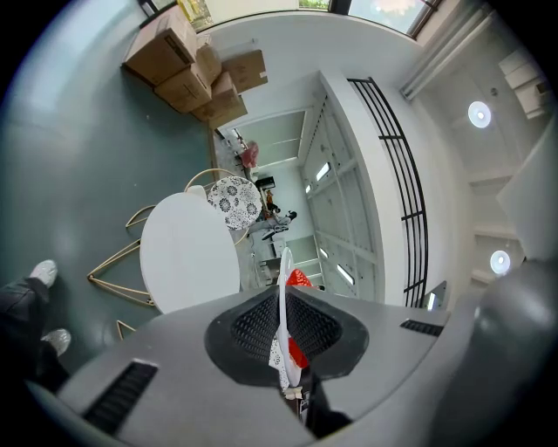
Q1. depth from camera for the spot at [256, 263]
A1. 3.76 m

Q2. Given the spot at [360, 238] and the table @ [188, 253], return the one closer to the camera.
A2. The table @ [188, 253]

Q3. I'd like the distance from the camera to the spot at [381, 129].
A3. 1.75 m

